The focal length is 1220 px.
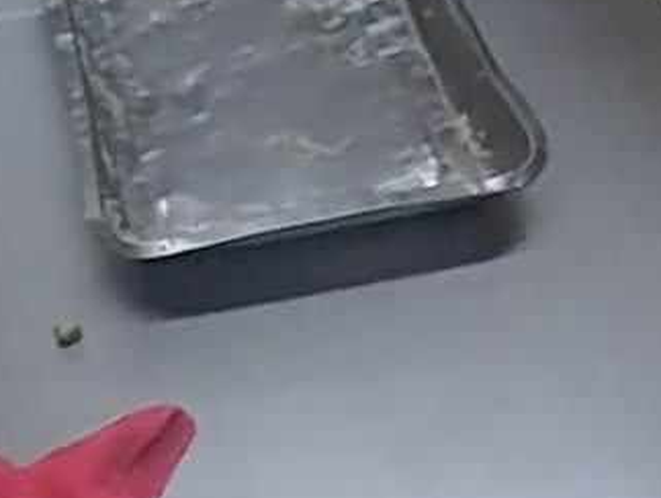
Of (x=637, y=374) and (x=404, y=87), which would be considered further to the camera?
(x=404, y=87)

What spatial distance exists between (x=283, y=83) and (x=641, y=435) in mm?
363

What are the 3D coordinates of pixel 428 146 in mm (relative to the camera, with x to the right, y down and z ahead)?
(66, -68, 829)

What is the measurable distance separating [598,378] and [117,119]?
0.363m

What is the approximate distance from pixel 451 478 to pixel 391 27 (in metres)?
0.374

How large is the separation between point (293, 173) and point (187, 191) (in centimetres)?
7.1

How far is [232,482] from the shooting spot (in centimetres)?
64.3

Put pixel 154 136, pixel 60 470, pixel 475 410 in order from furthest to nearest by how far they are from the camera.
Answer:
pixel 154 136 > pixel 475 410 > pixel 60 470

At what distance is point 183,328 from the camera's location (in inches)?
28.01

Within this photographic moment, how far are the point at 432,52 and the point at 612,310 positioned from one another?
0.250m

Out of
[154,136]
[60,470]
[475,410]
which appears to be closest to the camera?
[60,470]

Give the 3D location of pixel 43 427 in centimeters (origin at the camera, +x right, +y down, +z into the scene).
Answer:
(-16.1, 10.0, 67.3)

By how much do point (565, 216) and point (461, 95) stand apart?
0.134 m

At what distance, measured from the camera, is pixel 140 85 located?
0.859 metres

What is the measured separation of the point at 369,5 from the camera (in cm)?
93.4

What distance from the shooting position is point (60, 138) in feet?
2.766

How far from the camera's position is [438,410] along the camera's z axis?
677 mm

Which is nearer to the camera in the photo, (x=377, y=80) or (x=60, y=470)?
(x=60, y=470)

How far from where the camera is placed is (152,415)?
0.646m

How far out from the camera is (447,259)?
0.740m

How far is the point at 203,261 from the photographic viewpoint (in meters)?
0.703

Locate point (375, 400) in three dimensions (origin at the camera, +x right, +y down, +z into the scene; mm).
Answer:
(25, 84, 678)

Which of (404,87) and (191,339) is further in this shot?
(404,87)
